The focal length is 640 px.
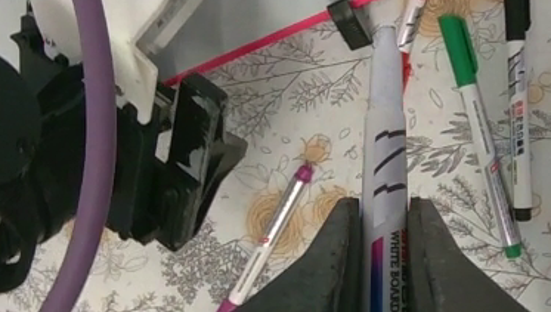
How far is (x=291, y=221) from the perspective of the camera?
1.347 ft

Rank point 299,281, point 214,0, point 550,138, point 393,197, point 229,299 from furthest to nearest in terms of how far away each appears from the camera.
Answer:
1. point 229,299
2. point 214,0
3. point 550,138
4. point 393,197
5. point 299,281

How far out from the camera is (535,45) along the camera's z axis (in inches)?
13.24

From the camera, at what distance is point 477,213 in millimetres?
357

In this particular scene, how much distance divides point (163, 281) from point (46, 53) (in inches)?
8.09

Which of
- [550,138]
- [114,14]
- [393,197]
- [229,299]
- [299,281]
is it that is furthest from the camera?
[229,299]

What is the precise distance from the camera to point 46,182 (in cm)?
27.2

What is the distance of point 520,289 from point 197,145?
0.645 ft

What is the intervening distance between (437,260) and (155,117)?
0.203 metres

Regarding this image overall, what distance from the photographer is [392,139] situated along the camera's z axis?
5.60 inches

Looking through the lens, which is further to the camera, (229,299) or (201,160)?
(229,299)

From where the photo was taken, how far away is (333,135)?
0.394 meters

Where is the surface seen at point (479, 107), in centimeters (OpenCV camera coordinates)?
(11.4, -2.7, 34.5)

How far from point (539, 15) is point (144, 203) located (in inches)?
9.07

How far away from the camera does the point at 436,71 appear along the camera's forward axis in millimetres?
363

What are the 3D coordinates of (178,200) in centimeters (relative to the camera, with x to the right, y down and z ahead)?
(-4.5, 2.1, 32.1)

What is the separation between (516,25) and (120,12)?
0.207 meters

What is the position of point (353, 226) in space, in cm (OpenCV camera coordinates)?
(1.5, 1.3, 12.0)

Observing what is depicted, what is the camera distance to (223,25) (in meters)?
0.379

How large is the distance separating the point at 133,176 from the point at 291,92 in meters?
0.136

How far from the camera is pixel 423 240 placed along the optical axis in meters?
0.109
